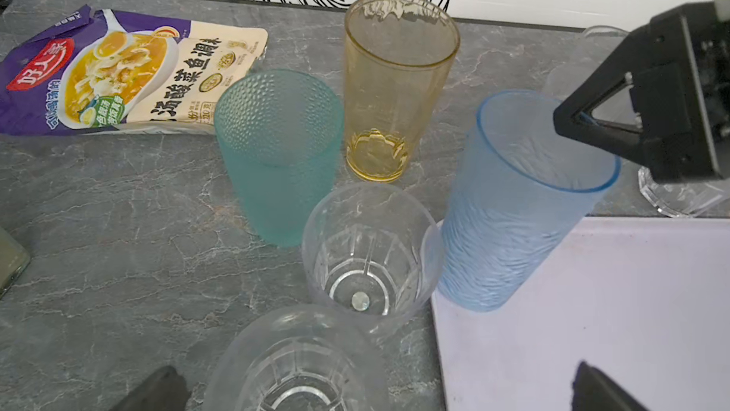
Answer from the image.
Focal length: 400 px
- From the jaws, how far left or right is the pale lavender tray at (709, 348)? Roughly is fine. Reply in plain English.
- Estimate: 26cm right.
- Estimate the camera's range to the pale lavender tray at (709, 348). Roughly is fine. Reply in plain English.
- I'd estimate 32cm.
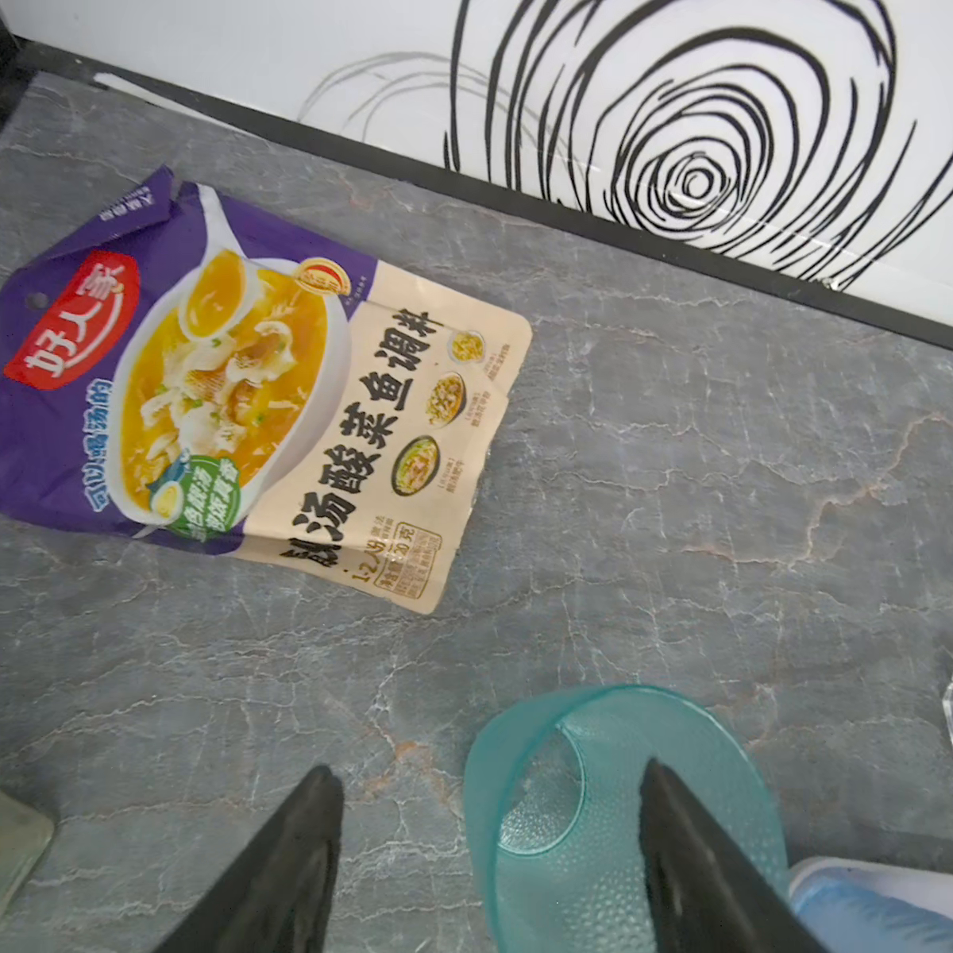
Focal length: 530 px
- From the jaws, how far left or right is the soup packet at (232, 395)? Roughly is fine. Reply in plain English.
- Estimate: 12cm left.
- Estimate the camera's range to the soup packet at (232, 395). Roughly is fine. Reply in plain English.
- I'd estimate 24cm.
